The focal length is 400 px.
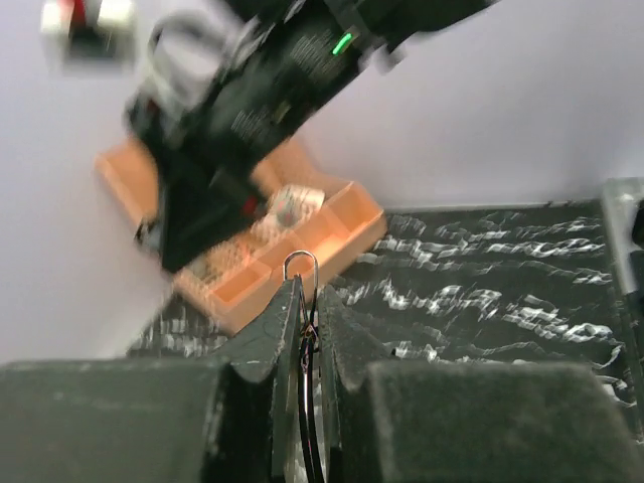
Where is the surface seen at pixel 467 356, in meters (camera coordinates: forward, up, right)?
(0.471, -0.135, 0.183)

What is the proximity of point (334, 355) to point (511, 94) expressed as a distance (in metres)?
0.668

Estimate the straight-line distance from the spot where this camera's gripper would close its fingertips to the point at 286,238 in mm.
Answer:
493

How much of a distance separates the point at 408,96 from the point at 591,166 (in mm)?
322

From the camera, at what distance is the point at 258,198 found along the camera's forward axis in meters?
0.259

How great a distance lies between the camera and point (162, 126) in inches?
9.14

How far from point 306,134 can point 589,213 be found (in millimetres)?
518

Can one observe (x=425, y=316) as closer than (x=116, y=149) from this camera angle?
Yes

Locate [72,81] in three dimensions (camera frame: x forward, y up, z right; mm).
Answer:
(629, 264, -390)

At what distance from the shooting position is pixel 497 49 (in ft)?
1.919

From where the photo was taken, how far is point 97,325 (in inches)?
26.12

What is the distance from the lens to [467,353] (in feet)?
1.554

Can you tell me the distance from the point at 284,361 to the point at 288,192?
0.611 m

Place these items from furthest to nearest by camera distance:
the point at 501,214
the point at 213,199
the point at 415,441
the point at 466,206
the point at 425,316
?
the point at 466,206 > the point at 501,214 > the point at 425,316 > the point at 213,199 > the point at 415,441

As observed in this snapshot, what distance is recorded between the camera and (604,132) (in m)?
0.602

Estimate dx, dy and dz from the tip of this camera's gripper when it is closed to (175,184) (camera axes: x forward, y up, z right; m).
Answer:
(0.097, 0.056, -0.085)

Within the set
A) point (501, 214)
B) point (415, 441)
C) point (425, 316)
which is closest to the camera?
point (415, 441)

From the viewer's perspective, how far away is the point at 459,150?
70.3 centimetres

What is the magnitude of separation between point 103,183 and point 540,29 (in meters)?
0.725

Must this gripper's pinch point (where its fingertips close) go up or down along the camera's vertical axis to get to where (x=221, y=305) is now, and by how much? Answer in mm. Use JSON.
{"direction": "down", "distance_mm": 67}

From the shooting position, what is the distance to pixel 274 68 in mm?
229

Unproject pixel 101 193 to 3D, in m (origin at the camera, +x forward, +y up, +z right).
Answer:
(0.676, 0.087, -0.369)

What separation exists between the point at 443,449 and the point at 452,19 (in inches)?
9.82

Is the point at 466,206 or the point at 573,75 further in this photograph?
the point at 466,206

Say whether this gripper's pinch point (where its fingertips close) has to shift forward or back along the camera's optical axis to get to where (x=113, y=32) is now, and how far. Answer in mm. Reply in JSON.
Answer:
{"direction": "forward", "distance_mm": 47}

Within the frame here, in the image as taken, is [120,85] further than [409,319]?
Yes

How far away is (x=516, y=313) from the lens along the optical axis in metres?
0.499
